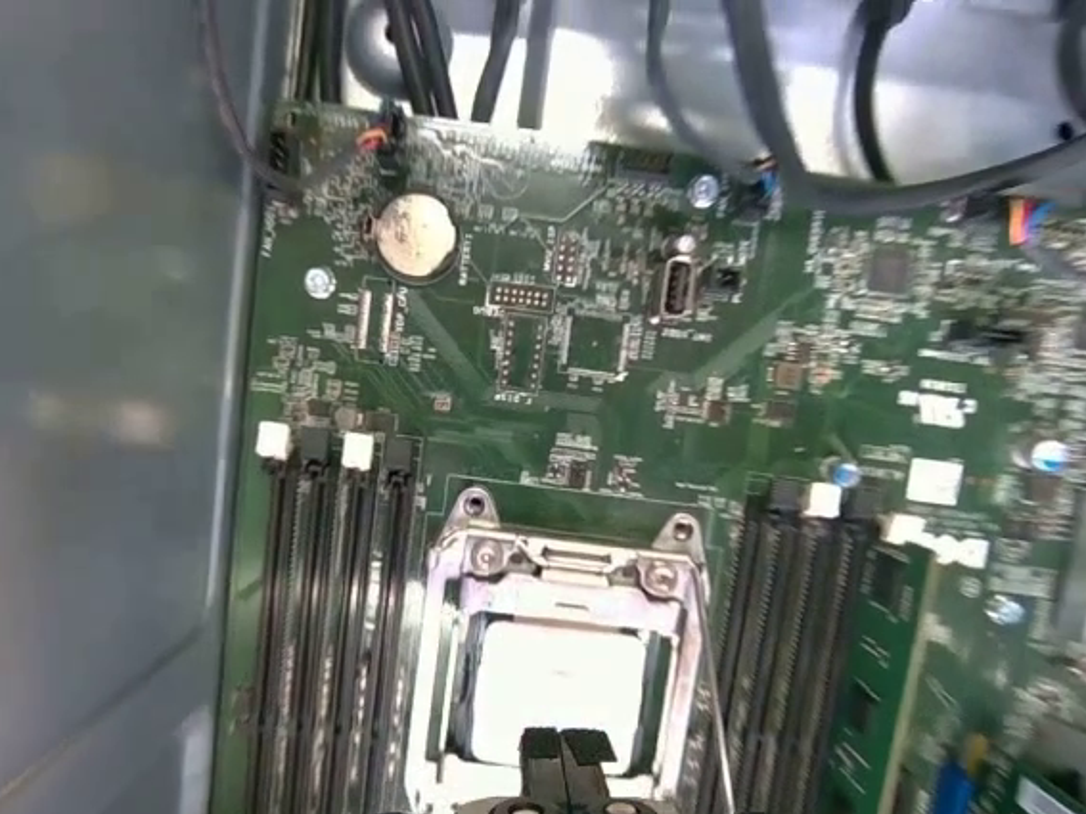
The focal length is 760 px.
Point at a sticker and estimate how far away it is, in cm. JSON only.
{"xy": [933, 479], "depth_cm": 20.7}
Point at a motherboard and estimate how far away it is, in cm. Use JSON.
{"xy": [606, 420], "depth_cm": 20.3}
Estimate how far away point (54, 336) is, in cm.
11.6
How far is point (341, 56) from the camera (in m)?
0.207
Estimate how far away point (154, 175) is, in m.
0.141
